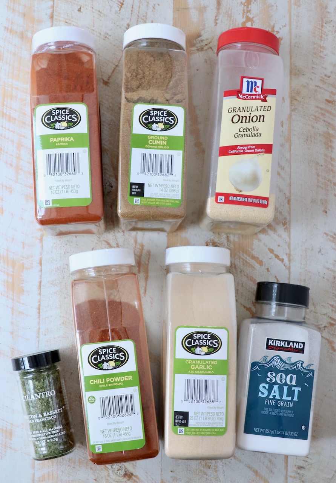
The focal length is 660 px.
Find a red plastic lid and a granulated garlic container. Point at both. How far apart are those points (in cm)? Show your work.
Red plastic lid: at (249, 37), depth ≈ 66.5 cm
Granulated garlic container: at (199, 353), depth ≈ 64.3 cm
Difference across the image ≈ 32.0 cm
Depth difference = 66.5 - 64.3 = 2.2 cm
Distance = √(difference across the image² + depth difference²) = √(32.0² + 2.2²) = 32.1 cm
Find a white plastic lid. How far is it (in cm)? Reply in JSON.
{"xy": [101, 258], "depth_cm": 64.3}
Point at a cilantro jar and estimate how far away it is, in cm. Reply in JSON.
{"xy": [44, 404], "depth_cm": 65.5}
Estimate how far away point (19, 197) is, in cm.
72.1
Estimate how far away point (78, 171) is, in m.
0.649
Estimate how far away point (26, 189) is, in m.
0.721
